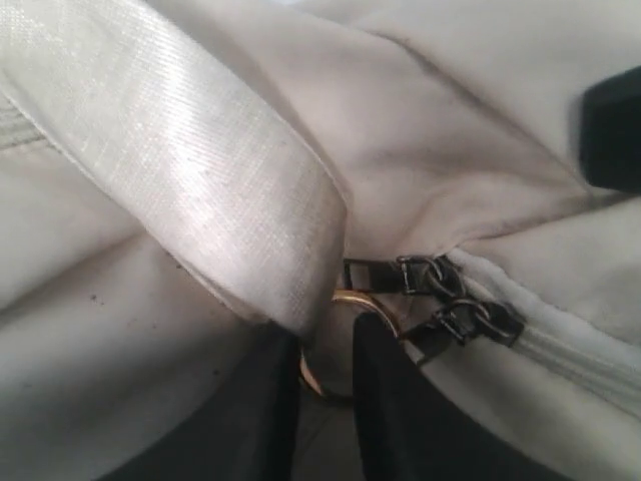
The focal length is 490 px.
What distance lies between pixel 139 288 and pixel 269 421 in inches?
2.07

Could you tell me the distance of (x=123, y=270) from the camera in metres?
0.113

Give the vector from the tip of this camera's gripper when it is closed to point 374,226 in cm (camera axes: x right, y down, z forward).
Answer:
(1.4, -2.9, 2.1)

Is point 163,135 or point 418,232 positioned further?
point 418,232

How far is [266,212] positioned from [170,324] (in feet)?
0.108

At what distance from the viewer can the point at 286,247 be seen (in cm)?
11.4

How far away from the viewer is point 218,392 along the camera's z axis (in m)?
0.082

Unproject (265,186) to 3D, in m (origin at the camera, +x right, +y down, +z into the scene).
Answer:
(-0.012, -0.007, 0.114)

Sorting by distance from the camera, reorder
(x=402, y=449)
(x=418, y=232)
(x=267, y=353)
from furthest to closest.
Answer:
1. (x=418, y=232)
2. (x=267, y=353)
3. (x=402, y=449)

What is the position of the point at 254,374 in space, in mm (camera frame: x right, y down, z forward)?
(-11, 28, 87)

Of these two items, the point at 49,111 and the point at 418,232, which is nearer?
the point at 49,111

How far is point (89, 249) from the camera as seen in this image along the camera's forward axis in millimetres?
109

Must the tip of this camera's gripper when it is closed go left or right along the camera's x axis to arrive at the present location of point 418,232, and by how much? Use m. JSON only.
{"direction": "right", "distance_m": 0.027}

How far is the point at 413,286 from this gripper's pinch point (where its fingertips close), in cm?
3.4

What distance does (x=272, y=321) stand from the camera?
0.370ft

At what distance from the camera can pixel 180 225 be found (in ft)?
0.376

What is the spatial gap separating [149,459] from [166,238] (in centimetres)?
6.0

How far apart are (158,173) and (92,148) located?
16 mm

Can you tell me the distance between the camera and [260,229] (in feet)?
0.372

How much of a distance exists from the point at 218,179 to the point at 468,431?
0.235 ft

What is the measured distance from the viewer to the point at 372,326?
0.351 ft

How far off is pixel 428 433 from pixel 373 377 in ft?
0.065

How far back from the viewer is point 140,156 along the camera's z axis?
113mm

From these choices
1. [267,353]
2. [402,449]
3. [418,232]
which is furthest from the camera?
[418,232]

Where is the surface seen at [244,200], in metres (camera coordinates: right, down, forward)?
(-0.017, -0.004, 0.113)

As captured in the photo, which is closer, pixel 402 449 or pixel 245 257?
pixel 402 449
